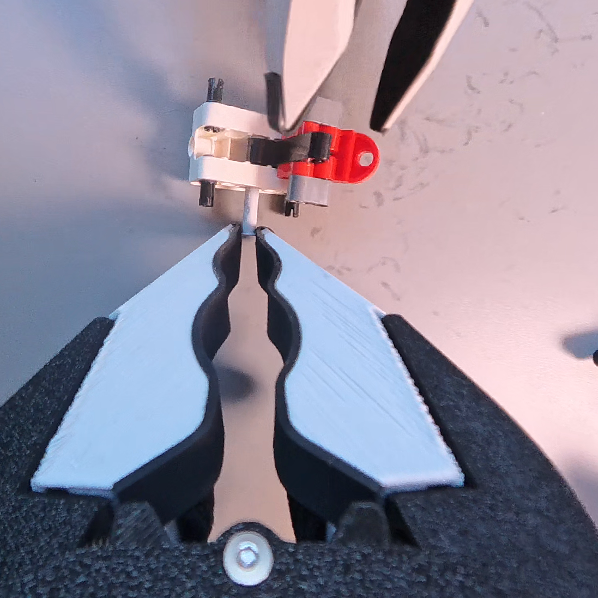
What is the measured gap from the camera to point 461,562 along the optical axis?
0.06 metres

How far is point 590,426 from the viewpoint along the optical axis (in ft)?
0.62

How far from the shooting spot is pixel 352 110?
164 mm

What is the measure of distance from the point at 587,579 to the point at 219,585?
45mm

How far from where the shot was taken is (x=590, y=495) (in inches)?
7.48

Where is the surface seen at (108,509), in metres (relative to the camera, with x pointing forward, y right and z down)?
(0.060, -0.027, 0.029)

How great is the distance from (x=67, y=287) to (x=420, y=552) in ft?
0.43

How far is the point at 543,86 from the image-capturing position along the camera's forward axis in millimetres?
182

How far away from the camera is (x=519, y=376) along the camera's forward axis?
0.598 ft

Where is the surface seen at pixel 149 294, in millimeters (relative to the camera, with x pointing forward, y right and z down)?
(99, -35, -1)

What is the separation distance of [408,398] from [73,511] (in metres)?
0.06

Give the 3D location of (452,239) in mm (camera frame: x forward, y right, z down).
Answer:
(175, 57, -24)

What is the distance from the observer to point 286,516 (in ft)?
0.53

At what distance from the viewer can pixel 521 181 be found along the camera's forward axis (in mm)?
181

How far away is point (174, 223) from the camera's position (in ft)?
0.49
